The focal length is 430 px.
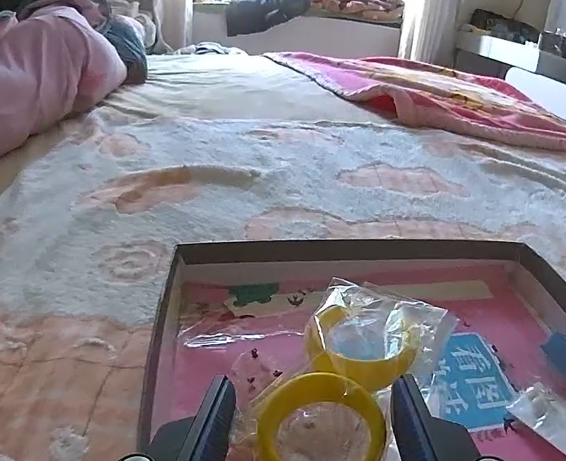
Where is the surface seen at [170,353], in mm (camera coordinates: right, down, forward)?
(-69, 72, 243)

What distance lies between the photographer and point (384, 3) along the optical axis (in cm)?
256.8

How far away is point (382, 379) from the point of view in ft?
0.40

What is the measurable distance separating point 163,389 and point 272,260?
0.14 m

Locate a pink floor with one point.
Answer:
(202, 378)

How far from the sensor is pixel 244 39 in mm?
2545

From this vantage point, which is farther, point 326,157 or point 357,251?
point 326,157

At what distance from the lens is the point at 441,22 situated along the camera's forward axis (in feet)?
8.31

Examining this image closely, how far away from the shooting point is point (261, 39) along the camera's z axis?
2.56m

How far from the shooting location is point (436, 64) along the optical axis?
8.756ft

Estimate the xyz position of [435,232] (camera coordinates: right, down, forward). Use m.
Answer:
(0.159, 0.000, 0.428)

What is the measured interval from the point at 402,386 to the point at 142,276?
10.89 inches

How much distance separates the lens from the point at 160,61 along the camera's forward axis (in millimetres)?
1394

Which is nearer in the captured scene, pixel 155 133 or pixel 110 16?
pixel 155 133

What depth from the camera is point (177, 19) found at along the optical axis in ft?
7.47

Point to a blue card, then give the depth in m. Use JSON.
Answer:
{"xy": [477, 384], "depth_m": 0.240}

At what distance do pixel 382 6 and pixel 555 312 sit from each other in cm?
282.1

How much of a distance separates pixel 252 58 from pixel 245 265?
1.35 meters

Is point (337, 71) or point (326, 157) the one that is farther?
point (337, 71)
